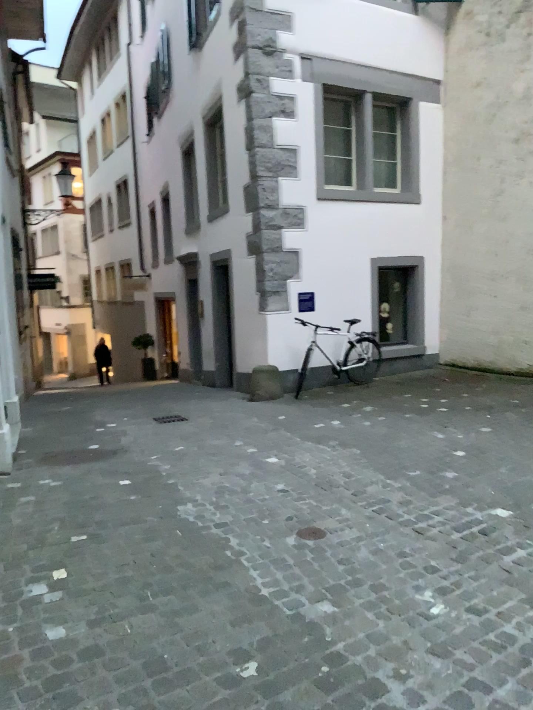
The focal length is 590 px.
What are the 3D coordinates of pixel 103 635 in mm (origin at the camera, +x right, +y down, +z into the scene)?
(-653, 1157, 2377)

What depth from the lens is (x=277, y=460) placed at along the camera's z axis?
4.96 m

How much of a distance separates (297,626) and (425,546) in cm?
104

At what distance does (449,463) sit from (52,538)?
2883 mm

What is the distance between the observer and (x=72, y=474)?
4746 millimetres

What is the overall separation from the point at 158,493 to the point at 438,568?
2.06 m

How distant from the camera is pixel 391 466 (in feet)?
15.1

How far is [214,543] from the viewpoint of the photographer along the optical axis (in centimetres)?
327

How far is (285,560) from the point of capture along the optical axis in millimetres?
3041

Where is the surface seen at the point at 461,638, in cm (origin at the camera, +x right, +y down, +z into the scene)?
(76, 114, 232)

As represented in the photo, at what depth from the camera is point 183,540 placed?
332 cm

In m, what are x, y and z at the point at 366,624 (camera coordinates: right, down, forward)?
(0.41, 1.13, 2.42)

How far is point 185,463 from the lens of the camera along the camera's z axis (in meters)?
4.99

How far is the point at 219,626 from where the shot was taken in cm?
242

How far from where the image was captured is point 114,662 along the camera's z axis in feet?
7.21
